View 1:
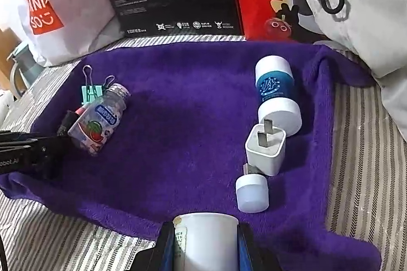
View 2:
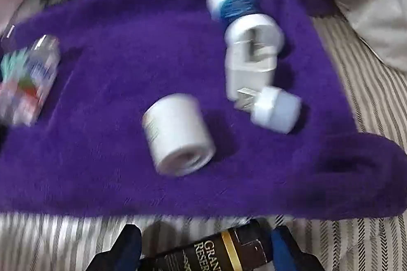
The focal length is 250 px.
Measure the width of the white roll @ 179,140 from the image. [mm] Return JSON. {"value_mm": 31}
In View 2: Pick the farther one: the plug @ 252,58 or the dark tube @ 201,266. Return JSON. {"value": "plug"}
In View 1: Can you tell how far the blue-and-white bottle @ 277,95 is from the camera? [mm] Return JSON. {"value_mm": 193}
